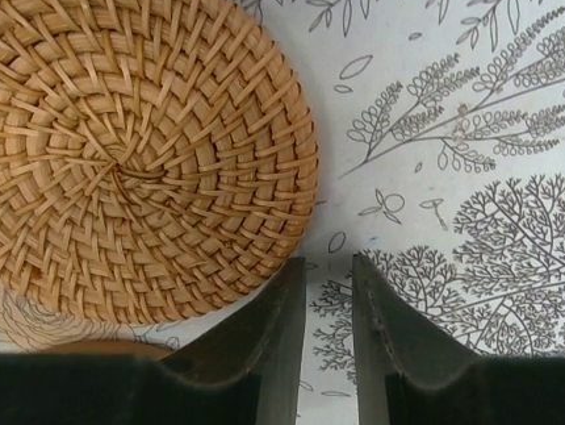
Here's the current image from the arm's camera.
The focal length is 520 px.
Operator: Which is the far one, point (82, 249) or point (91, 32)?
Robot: point (82, 249)
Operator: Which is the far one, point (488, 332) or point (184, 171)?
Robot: point (488, 332)
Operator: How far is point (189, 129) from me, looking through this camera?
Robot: about 127 mm
